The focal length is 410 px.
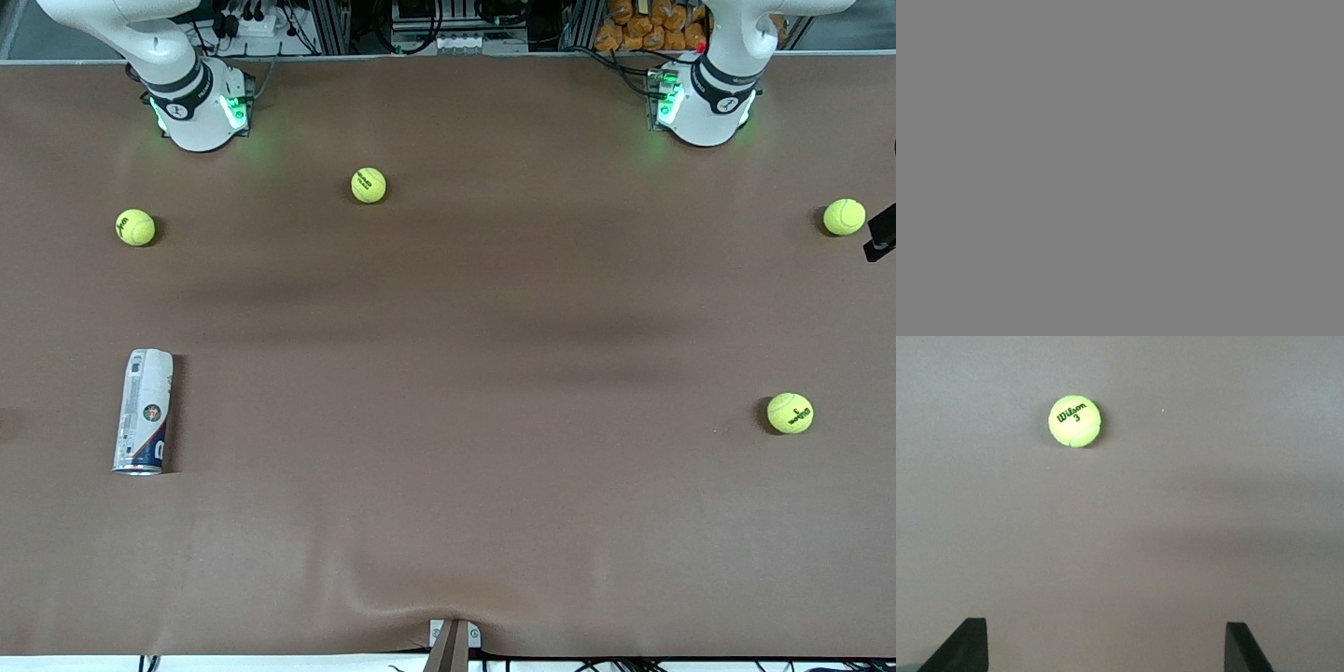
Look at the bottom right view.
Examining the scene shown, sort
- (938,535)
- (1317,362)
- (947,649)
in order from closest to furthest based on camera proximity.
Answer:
(947,649)
(1317,362)
(938,535)

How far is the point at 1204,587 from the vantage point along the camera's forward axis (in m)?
0.617

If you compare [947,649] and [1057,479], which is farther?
[1057,479]

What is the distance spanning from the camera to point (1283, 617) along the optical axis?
623mm

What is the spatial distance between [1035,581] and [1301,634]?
0.421 m

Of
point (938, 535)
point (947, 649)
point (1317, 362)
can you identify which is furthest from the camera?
point (938, 535)

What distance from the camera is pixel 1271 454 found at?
57.9 cm

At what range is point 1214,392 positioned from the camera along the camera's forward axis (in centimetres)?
56.5

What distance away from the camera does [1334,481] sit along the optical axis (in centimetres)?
58.5

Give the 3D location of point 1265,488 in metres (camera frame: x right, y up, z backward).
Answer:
(0.215, 0.022, -0.588)

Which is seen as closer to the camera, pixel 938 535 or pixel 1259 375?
pixel 1259 375

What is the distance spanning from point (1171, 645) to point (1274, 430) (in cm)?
36.1

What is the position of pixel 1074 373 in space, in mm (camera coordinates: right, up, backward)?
(-64, 184, -563)

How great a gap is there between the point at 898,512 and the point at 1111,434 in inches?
13.19

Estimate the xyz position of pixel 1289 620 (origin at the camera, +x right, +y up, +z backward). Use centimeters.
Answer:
(26.3, -18.1, -62.4)

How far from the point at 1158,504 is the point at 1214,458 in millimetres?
104

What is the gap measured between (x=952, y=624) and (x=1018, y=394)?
1.195 feet

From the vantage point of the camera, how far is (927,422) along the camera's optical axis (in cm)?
58.0

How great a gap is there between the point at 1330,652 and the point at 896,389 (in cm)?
76.4

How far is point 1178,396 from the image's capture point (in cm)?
56.7

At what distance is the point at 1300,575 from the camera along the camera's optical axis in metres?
0.611

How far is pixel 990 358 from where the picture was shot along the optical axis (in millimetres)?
562

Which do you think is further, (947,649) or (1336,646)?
(1336,646)
